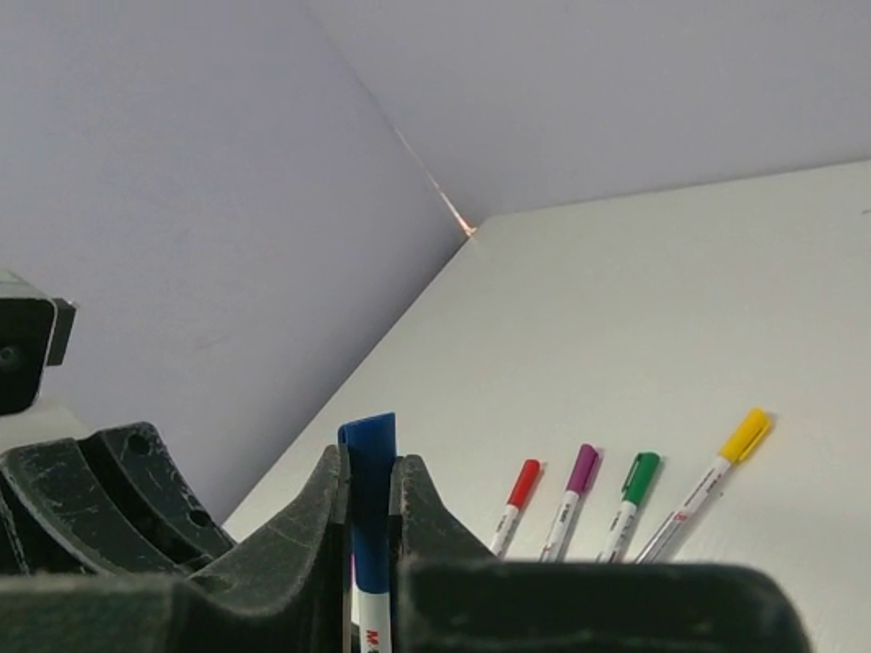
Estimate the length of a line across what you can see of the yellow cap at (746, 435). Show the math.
Real size ≈ 3.8 cm
Edge pixels: (728, 459), (765, 413)
Apparent size = sqrt((765 - 728)^2 + (459 - 413)^2) = 59 px
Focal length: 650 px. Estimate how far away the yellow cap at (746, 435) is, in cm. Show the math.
Distance = focal length * real size / apparent size = 650 * 3.8 / 59 = 41.9 cm
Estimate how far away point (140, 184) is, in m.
0.69
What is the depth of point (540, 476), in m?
0.49
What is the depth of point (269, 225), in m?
0.78
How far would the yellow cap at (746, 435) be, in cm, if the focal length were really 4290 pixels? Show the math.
Distance = focal length * real size / apparent size = 4290 * 3.8 / 59 = 276.3 cm
